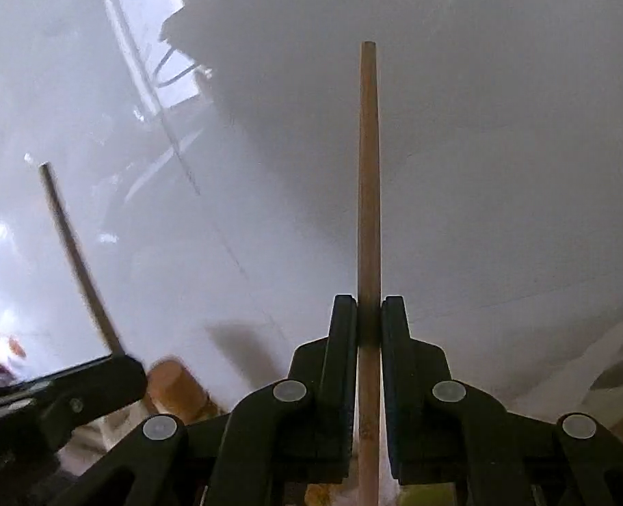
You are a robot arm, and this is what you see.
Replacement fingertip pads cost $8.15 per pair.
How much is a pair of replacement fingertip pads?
A pair costs $8.15.
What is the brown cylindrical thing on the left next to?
It's next to the black gripper parts at the lower left.
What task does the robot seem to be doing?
Gripping a wooden stick
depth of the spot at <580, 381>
approx. 0.209 metres
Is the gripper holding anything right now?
Yes, it's holding a thin wooden stick between its two black fingers.
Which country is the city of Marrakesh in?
Morocco
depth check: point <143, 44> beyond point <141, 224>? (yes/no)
no
